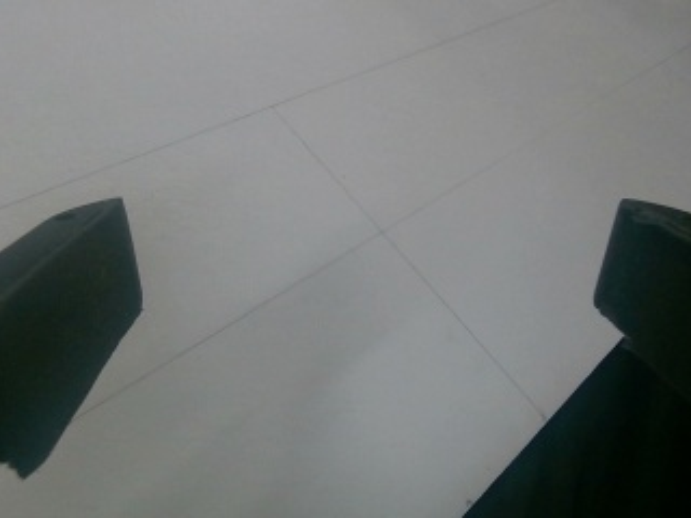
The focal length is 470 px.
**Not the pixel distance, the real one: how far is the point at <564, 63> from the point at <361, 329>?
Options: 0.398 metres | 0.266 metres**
0.266 metres

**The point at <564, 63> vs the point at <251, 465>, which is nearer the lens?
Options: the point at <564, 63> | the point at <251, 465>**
the point at <251, 465>

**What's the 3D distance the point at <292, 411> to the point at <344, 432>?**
0.021 metres

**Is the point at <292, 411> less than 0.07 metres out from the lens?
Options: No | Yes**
No

